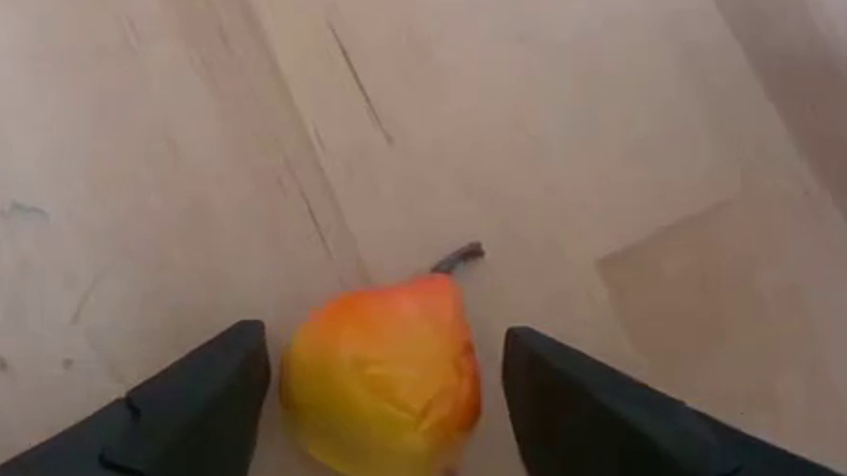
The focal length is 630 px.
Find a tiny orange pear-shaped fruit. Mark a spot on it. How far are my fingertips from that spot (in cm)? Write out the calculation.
Where the fingertips would meet: at (396, 347), depth ≈ 10.9 cm
Tiny orange pear-shaped fruit: at (381, 384), depth ≈ 8.6 cm
Forward = object depth - fingertip depth = 8.6 - 10.9 = -2.3 cm
Right of the fingertips ≈ -0.4 cm
Down from the fingertips ≈ 0.1 cm
Total distance = √(forward² + right² + down²) = √((-2.3)² + (-0.4)² + 0.1²) = 2.3 cm
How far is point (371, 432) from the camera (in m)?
0.086
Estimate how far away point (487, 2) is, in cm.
13.1
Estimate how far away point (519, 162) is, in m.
0.126
